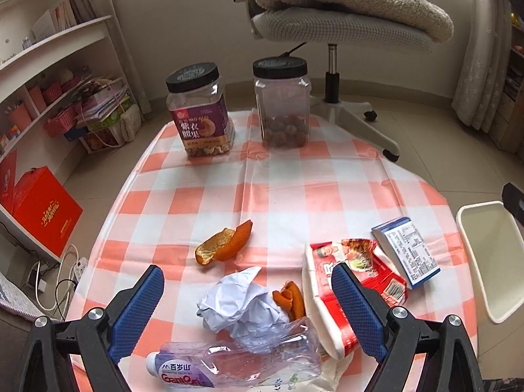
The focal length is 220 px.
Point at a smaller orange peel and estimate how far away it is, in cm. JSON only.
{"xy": [290, 300], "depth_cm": 21.8}
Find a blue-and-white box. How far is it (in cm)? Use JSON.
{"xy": [405, 252], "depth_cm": 22.3}
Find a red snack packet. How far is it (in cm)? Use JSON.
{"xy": [383, 276], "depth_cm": 18.6}
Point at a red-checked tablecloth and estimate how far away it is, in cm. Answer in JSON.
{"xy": [288, 192], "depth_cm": 33.9}
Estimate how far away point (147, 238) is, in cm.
32.6
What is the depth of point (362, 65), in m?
0.94
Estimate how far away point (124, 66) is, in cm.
93.2
